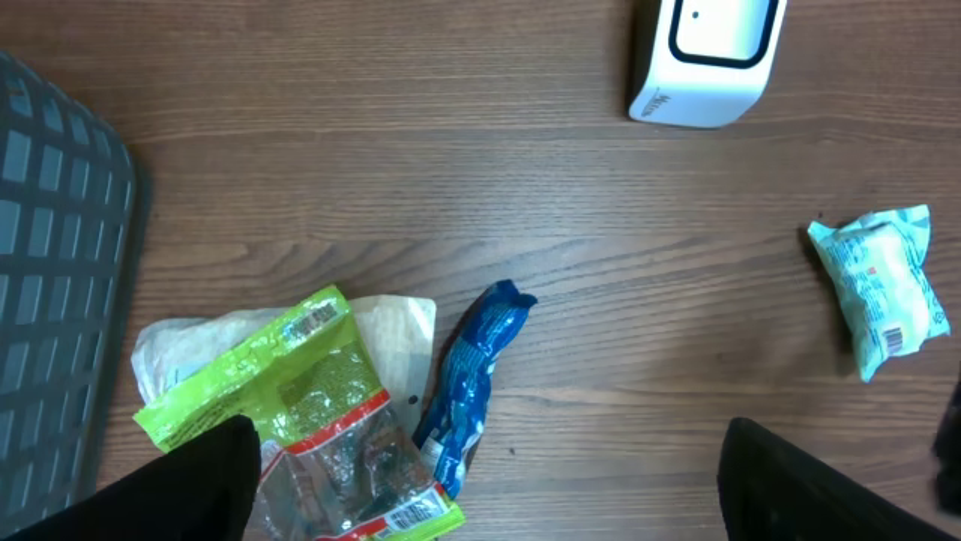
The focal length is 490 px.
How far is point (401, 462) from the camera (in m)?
0.329
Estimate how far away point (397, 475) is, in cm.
32.7
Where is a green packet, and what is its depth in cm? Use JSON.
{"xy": [286, 383], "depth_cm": 31.6}
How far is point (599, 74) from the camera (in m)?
0.407
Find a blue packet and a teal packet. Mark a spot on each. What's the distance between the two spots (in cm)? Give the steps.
Blue packet: pixel (472, 376), depth ≈ 35.0 cm
Teal packet: pixel (883, 289), depth ≈ 36.7 cm
Offset across the image ≈ 31.9 cm
Depth offset = 36.7 - 35.0 = 1.7 cm
Distance = √(offset across the image² + depth offset²) = √(31.9² + 1.7²) = 31.9 cm
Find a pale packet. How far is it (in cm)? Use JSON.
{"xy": [394, 334], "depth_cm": 37.5}
